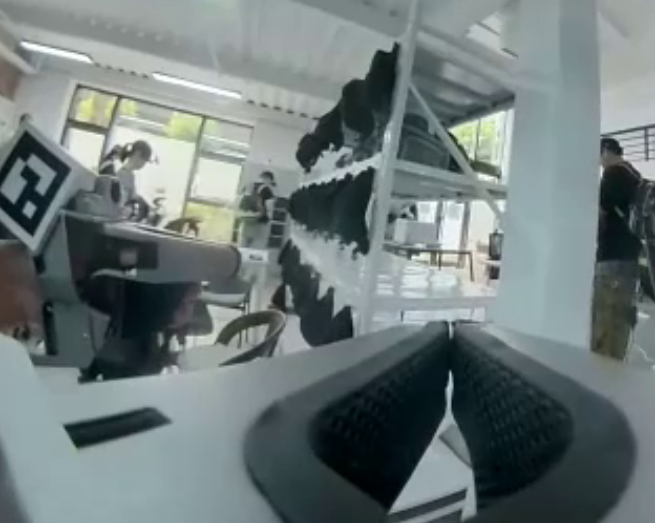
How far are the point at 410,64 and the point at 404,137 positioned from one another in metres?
0.310

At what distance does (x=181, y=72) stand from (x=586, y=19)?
4.512 m

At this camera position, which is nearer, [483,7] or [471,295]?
[471,295]

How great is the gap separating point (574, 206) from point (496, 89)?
2.006 feet

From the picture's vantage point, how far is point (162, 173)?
17.043 feet

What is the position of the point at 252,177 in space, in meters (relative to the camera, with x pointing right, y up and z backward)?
(-1.195, 1.239, -5.063)

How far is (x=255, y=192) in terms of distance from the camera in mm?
4800

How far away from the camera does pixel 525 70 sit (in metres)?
0.789

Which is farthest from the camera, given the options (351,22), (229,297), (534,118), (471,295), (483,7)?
(229,297)

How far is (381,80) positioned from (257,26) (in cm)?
249.4

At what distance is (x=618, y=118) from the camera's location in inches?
154.90

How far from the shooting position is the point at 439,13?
1.494 m

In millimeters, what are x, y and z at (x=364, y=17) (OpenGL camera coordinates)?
(136, 1713, -1861)

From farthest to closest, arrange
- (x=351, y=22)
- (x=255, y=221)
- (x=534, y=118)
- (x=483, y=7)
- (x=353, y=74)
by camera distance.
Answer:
(x=255, y=221)
(x=353, y=74)
(x=351, y=22)
(x=483, y=7)
(x=534, y=118)

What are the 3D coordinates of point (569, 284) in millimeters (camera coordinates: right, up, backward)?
(698, -117, -784)

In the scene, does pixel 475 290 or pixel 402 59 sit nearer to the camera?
pixel 402 59

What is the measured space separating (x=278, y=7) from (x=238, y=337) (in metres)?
2.438

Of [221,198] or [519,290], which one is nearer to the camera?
[519,290]

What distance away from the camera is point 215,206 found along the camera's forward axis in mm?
5364

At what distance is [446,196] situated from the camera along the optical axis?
4.929 ft

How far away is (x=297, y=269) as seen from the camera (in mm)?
1917

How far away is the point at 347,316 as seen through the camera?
39.43 inches

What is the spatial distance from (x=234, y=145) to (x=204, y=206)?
3.529ft
